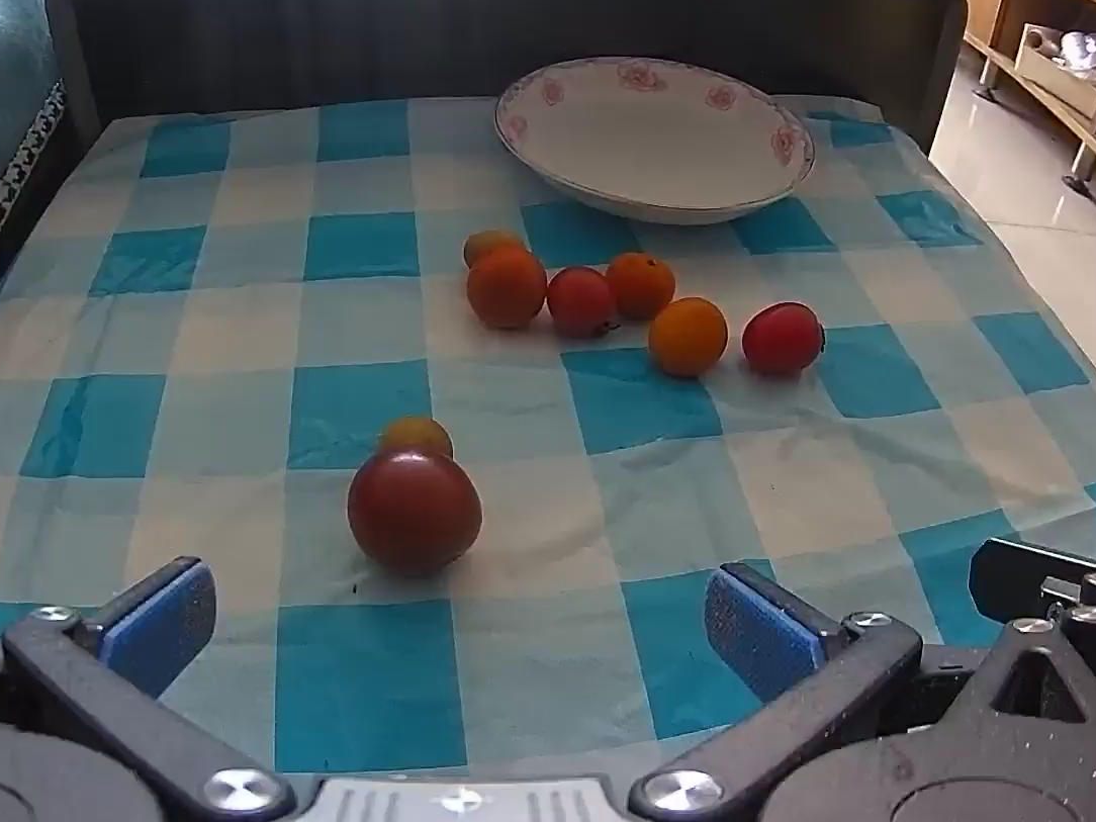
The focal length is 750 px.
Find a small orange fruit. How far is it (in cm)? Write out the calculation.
Position in the image: (417, 436)
Endpoints: (381, 432), (449, 437)
Apparent span = sqrt((449 - 381)**2 + (437 - 432)**2) = 68 px
True span ~ 2.3 cm
Depth = focal length * true span / apparent span = 750 * 2.3 / 68 = 25.4 cm
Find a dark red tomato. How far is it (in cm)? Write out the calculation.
Position in the image: (415, 515)
Endpoints: (365, 462), (459, 557)
Apparent span = sqrt((459 - 365)**2 + (557 - 462)**2) = 134 px
True span ~ 4.0 cm
Depth = focal length * true span / apparent span = 750 * 4.0 / 134 = 22.4 cm
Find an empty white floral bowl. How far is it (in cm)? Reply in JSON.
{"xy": [655, 140], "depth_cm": 41.0}
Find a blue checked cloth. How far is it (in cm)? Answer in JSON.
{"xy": [250, 337], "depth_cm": 31.2}
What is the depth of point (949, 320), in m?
0.312
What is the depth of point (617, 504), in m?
0.253
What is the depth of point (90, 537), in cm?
23.7
